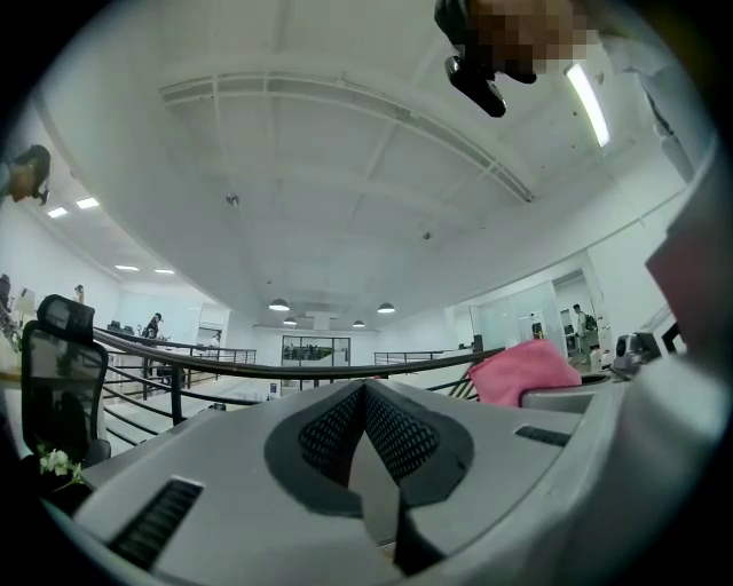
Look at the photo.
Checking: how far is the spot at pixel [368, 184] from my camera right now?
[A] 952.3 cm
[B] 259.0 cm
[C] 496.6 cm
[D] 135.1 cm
B
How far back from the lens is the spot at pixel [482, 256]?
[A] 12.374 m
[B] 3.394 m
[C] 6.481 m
B
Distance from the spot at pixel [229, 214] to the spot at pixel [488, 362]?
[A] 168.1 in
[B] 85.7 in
A
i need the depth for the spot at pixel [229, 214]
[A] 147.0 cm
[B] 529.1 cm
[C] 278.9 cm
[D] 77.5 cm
C
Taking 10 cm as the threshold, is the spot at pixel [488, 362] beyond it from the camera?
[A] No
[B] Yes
B
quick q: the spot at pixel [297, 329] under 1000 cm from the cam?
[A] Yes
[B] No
A
